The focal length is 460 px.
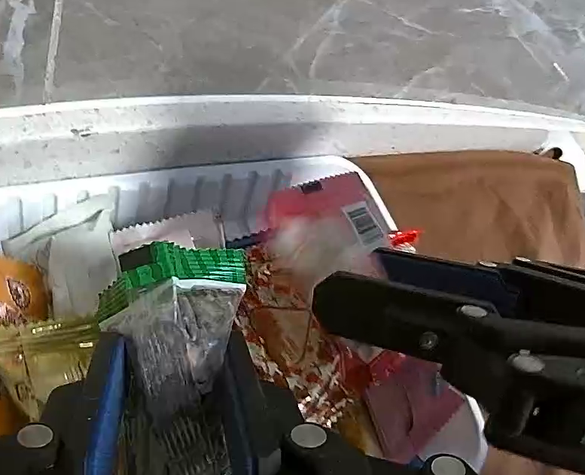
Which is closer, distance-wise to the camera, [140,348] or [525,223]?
[140,348]

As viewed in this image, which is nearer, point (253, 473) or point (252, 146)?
point (253, 473)

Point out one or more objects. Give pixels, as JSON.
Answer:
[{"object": "clear green-edged seed packet", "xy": [177, 350]}]

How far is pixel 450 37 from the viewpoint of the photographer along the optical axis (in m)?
0.283

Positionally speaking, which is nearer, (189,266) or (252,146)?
(189,266)

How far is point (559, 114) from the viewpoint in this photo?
1.803ft

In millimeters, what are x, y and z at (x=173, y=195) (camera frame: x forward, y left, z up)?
(242, 63, 23)

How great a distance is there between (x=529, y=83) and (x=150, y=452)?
470 millimetres

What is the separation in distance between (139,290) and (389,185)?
26.6 cm

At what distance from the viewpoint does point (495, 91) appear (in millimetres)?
388

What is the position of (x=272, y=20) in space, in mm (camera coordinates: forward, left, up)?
(203, 5, 101)

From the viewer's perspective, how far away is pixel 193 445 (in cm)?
10.0

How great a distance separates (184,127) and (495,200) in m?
0.327

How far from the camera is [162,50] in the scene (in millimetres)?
191

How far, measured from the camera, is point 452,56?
0.995 ft

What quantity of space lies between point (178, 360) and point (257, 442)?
0.120 feet

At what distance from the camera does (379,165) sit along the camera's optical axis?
351mm

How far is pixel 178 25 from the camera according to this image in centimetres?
18.4
